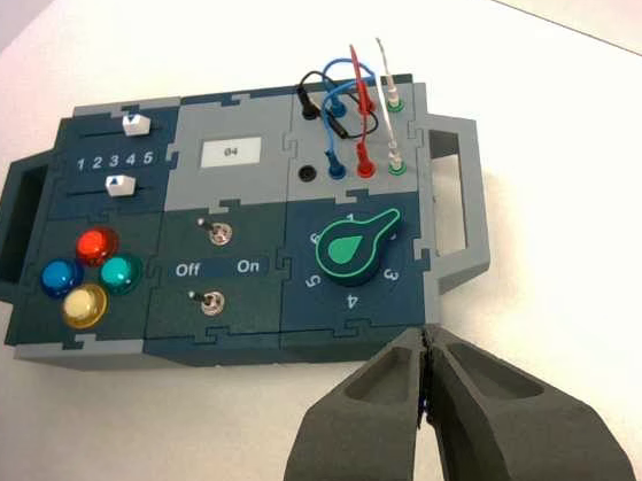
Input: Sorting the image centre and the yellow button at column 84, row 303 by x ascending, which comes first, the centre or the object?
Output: the object
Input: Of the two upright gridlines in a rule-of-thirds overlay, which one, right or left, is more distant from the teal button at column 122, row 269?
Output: right
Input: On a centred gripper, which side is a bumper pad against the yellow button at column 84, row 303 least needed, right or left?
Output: right
